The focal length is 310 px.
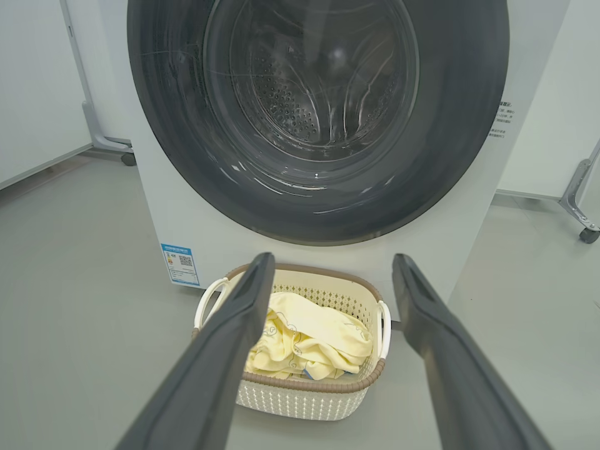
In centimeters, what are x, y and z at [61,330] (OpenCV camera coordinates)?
(-46.5, 20.7, 64.0)

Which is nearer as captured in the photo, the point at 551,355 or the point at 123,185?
the point at 551,355

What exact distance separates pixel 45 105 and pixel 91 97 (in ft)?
0.599

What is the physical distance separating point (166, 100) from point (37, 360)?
1.718 ft

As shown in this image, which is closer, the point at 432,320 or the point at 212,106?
the point at 432,320

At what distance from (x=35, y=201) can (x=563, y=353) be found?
1525mm

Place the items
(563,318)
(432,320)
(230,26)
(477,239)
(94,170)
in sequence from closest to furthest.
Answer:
(432,320) < (230,26) < (563,318) < (477,239) < (94,170)

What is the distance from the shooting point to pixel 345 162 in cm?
48.3

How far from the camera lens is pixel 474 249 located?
88.5cm

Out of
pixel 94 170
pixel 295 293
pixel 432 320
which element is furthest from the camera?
pixel 94 170

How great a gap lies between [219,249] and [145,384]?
0.256 meters

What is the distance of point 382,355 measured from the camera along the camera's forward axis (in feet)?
1.389

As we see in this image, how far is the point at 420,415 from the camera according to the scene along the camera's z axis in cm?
49.7

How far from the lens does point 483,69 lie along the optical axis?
0.313 meters

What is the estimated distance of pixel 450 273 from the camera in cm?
52.1

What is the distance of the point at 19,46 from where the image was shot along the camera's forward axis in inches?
38.13

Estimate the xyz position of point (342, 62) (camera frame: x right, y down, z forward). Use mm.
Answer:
(59, -229, 421)

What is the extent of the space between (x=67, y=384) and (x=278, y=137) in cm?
54.7

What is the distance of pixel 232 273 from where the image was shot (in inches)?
22.55

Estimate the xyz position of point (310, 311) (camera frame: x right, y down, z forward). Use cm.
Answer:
(1.9, 14.8, 52.9)

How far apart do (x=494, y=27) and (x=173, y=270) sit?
2.222 ft

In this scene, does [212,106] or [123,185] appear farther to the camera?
[123,185]

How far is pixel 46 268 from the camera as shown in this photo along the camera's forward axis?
0.787 m
